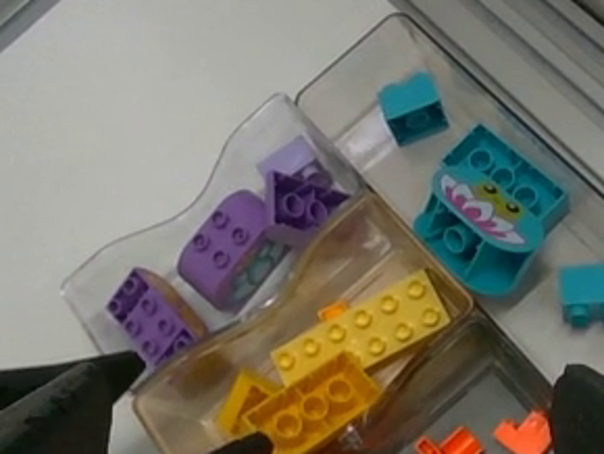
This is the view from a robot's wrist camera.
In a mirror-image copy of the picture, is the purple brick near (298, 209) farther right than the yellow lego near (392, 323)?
Yes

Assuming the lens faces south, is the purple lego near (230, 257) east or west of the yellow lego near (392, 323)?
East

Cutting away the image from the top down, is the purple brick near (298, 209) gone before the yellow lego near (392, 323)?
Yes

